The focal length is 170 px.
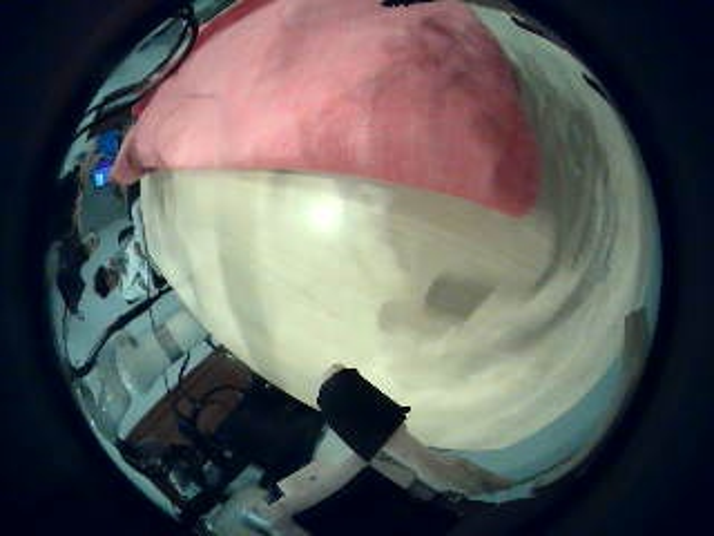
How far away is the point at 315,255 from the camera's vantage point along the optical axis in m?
0.100

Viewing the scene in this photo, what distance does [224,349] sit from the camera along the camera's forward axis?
42.2 cm

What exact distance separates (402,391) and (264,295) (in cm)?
15.1

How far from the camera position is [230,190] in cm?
10.6

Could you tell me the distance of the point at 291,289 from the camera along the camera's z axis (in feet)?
0.392

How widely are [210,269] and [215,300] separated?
58 millimetres

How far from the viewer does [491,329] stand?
77 millimetres

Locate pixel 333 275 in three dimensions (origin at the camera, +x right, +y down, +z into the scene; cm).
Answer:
(-1.1, 0.7, 10.1)

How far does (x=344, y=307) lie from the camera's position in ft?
0.353

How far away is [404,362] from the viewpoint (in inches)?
4.31

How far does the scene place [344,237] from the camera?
89mm

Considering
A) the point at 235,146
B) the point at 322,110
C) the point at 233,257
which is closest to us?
the point at 322,110

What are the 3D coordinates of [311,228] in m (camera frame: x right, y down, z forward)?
(-0.023, -0.020, 0.094)

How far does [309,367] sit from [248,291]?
101 millimetres

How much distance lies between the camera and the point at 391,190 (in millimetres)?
72

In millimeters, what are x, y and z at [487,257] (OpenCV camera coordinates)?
(65, -3, 66)

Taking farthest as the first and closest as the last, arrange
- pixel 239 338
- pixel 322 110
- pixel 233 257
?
pixel 239 338, pixel 233 257, pixel 322 110

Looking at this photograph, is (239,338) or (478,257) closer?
(478,257)

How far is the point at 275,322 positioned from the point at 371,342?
0.304 ft

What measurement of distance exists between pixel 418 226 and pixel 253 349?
256mm

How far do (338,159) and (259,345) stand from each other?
22.0 cm

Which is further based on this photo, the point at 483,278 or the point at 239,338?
the point at 239,338
